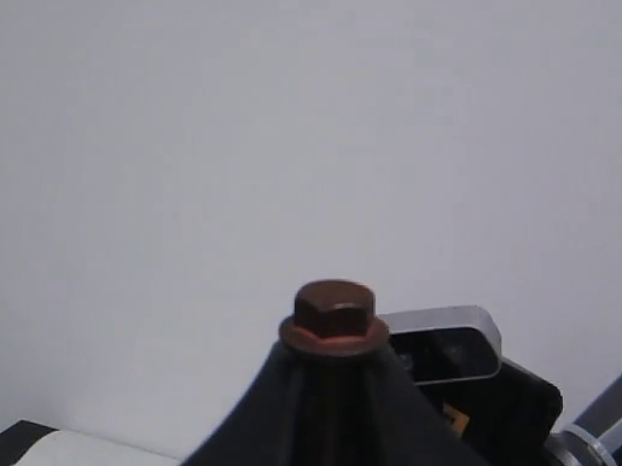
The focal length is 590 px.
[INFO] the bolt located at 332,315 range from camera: 10.2 cm.
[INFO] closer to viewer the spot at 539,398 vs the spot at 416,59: The spot at 539,398.
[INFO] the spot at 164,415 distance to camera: 77.9 cm.
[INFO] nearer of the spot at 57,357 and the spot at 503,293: The spot at 503,293.
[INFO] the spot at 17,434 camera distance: 79.9 cm.
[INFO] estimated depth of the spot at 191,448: 78.4 cm.
